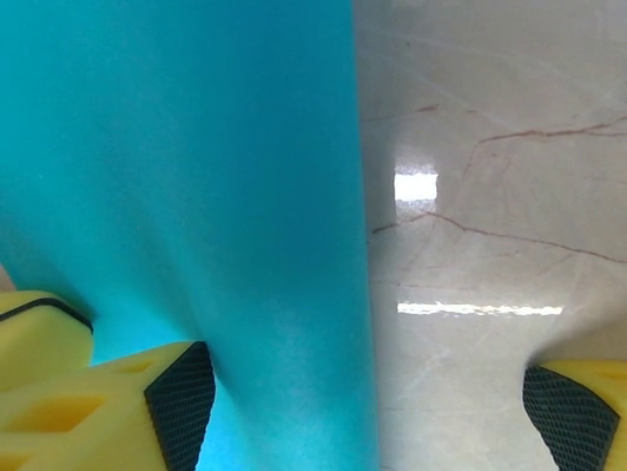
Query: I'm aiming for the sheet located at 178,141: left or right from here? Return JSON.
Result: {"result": "left"}
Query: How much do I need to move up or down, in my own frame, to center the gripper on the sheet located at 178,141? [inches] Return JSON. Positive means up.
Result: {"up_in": 1.9}
